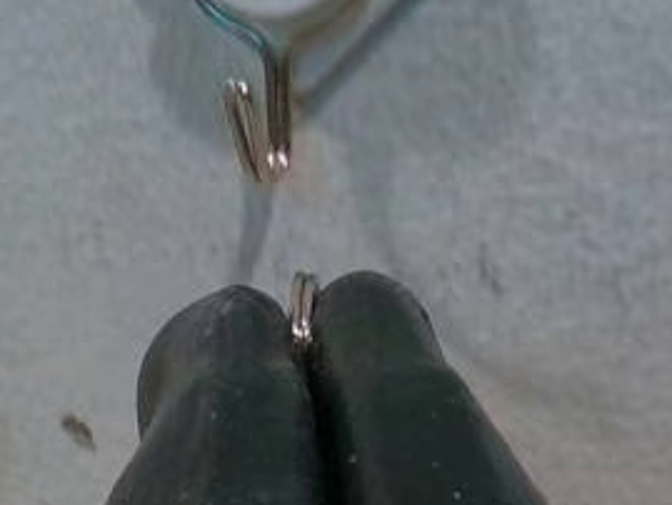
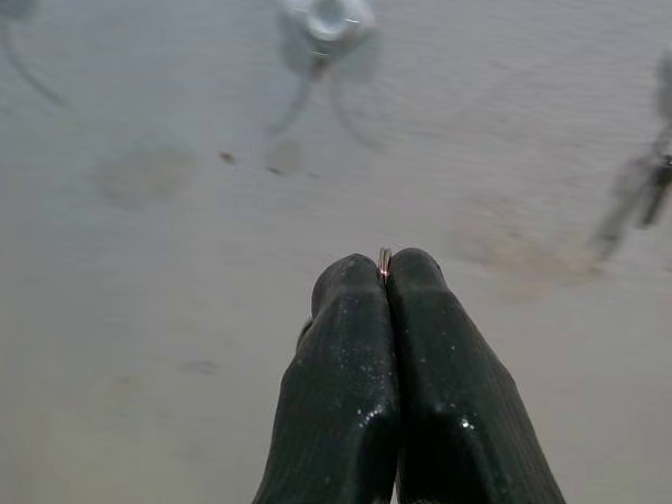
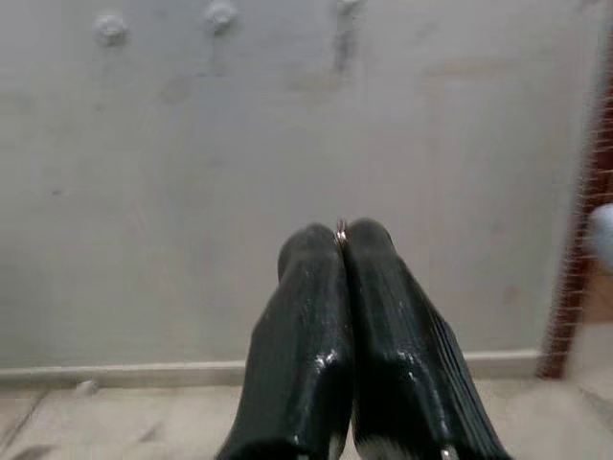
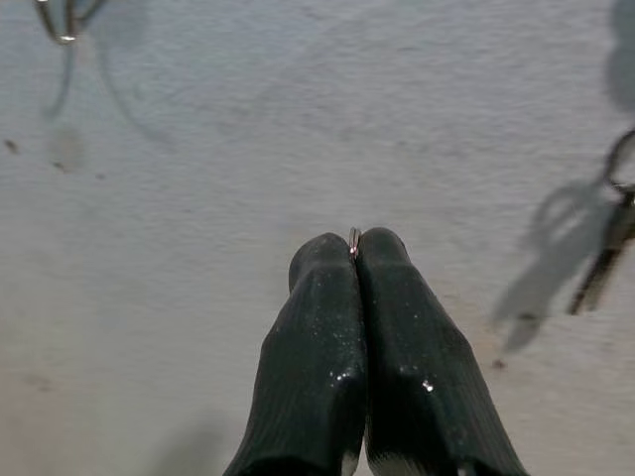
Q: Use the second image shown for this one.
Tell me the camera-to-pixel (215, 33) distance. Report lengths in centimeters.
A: Estimated at 29.1cm.
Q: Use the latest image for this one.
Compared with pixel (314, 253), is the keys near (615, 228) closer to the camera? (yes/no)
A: no
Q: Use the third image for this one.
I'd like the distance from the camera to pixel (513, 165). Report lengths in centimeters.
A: 79.4cm from the camera.
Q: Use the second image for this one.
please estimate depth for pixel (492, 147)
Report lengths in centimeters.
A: It's 30.5cm away.
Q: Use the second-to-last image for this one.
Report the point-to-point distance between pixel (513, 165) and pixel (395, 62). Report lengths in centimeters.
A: Just about 32.3cm.
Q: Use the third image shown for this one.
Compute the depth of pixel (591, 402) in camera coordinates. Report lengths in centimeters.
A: Depth: 92.1cm.
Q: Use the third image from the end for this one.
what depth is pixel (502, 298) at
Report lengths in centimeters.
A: Pixel (502, 298) sits about 34.0cm away.
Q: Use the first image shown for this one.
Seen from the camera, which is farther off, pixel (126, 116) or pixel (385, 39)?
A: Pixel (126, 116), I'd say.
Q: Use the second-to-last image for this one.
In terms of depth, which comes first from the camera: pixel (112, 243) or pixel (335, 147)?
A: Pixel (335, 147) is nearer.
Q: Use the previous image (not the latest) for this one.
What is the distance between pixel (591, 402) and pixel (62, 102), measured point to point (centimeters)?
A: Best guess: 137.9cm.
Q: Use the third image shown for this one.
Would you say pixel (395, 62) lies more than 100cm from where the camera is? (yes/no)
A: no
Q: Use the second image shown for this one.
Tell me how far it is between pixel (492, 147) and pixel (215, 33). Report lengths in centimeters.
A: roughly 20.2cm
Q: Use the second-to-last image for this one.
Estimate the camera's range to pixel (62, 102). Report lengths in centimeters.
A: Depth: 80.8cm.
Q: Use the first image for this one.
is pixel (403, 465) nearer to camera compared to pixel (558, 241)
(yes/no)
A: yes
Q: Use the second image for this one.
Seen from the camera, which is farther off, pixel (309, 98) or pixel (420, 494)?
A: The farther one is pixel (309, 98).
